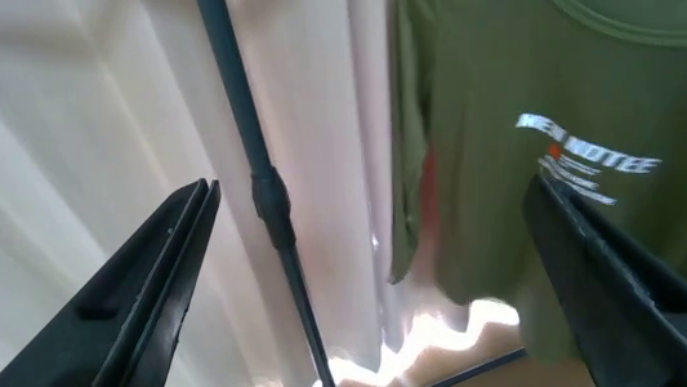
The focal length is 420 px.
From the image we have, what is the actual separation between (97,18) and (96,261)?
0.314 meters

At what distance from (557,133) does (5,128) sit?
1.844ft

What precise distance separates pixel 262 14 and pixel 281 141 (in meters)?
0.177

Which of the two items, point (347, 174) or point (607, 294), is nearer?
point (607, 294)

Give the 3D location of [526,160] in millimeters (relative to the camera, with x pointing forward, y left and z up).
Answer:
(492, -212, 38)

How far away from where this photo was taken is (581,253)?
11.9 cm

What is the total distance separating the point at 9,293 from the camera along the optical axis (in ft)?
1.902

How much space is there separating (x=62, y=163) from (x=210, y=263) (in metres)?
0.281

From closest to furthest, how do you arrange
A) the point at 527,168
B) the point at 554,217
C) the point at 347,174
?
1. the point at 554,217
2. the point at 527,168
3. the point at 347,174

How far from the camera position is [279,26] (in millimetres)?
489

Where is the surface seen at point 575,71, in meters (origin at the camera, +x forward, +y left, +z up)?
(0.392, -0.213, 0.112)

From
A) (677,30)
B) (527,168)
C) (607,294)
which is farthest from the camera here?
(527,168)

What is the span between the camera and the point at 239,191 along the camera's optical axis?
0.590 m

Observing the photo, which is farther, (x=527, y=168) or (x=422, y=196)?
(x=422, y=196)

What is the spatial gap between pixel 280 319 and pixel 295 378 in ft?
0.759

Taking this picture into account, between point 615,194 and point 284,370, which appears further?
point 284,370

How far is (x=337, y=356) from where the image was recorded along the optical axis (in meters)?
1.026

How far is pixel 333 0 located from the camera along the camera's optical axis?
0.460 meters

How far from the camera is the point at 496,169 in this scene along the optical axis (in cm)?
53.7

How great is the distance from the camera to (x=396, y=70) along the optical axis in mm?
539

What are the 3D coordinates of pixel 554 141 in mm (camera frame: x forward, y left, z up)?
(445, -221, 55)

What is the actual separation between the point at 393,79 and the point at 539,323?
402 mm

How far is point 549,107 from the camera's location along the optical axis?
43.3 cm
